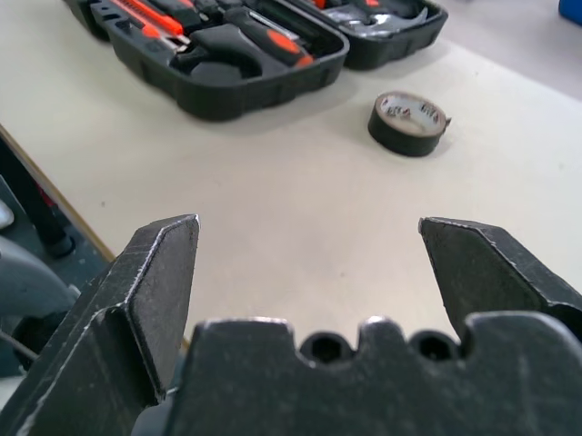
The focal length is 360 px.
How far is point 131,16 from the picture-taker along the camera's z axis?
0.883 ft

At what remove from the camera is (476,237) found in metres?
0.076

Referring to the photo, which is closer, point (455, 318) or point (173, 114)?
point (455, 318)

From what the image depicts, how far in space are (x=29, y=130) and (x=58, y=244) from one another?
0.786 meters

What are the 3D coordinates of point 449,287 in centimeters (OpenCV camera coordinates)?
(4.1, 1.8, 8.9)

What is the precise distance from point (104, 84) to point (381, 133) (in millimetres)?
188

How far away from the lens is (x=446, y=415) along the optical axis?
3.9 cm

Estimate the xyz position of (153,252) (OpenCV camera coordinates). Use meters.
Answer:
(-0.026, 0.007, 0.070)

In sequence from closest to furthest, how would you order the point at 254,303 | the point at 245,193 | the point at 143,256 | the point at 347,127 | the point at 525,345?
the point at 525,345, the point at 143,256, the point at 254,303, the point at 245,193, the point at 347,127

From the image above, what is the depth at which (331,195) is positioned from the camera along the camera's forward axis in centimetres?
19.6

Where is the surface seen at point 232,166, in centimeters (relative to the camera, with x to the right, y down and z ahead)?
(-3.0, -2.8, 20.0)

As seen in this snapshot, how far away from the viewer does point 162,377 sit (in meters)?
0.067

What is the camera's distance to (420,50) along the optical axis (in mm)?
337

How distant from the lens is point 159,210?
0.175m

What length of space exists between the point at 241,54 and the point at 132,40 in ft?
0.244

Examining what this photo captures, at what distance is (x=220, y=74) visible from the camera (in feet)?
0.804

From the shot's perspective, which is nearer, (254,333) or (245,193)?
(254,333)

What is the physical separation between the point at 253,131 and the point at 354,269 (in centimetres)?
10.9

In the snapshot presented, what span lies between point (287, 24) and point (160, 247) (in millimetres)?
289

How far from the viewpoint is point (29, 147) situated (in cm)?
19.2

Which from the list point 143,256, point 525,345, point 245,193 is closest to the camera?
point 525,345

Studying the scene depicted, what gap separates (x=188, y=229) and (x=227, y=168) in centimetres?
11.0

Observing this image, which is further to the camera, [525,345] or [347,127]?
[347,127]
